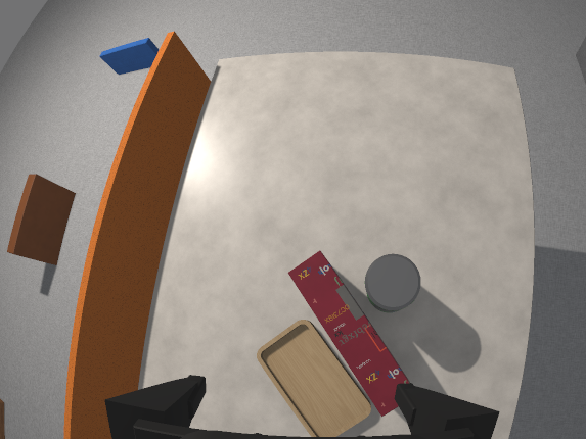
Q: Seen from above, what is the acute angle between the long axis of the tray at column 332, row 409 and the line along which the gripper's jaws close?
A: 51°
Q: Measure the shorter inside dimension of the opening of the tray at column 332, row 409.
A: 9 cm
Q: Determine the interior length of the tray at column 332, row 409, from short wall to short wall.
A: 18 cm
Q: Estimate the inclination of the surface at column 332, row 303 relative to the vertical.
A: 90°
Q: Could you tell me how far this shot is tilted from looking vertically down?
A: 22°
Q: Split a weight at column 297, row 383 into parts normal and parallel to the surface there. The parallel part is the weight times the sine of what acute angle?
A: 0°
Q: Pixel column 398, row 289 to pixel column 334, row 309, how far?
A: 9 cm
